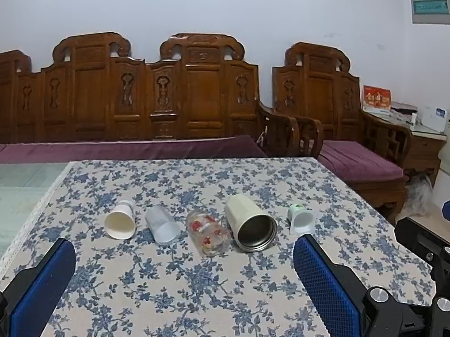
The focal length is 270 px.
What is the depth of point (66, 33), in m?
1.506
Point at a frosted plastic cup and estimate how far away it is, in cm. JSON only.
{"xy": [162, 225], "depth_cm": 59.3}
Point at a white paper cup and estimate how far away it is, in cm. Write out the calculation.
Position in the image: (120, 219)
Endpoints: (104, 220), (135, 220)
Size in pixels = 135 - 104 = 31 px
Real size ≈ 6.9 cm
Distance from the camera = focal length * real size / size in pixels = 270 * 6.9 / 31 = 60.1 cm
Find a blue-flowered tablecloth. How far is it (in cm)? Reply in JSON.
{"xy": [186, 295], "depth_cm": 43.3}
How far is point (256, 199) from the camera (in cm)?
75.4
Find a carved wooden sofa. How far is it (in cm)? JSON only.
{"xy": [115, 110], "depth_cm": 161.0}
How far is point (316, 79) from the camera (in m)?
1.621
